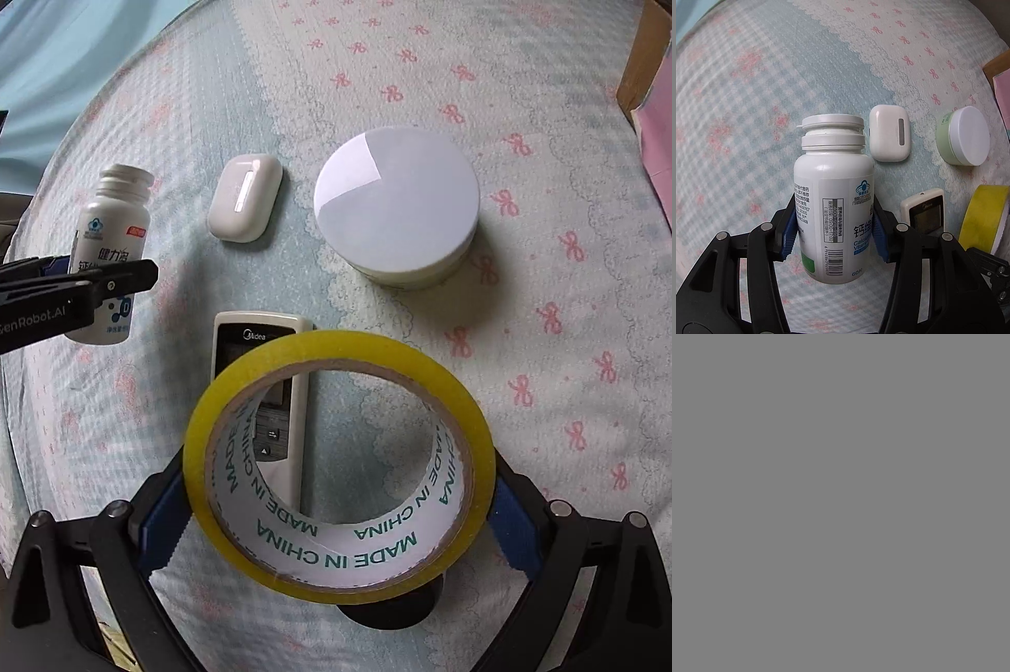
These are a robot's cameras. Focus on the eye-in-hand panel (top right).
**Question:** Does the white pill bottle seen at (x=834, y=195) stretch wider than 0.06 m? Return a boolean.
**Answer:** false

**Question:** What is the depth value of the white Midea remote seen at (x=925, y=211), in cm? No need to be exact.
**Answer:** I'd say 15 cm.

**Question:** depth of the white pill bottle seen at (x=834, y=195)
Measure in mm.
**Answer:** Around 75 mm.

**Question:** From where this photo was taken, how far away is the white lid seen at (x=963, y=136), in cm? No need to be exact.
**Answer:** Its depth is about 12 cm.

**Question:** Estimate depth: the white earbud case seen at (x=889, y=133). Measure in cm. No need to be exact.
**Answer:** I'd say 15 cm.

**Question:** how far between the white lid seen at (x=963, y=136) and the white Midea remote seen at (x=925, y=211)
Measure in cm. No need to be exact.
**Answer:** They're about 9 cm apart.

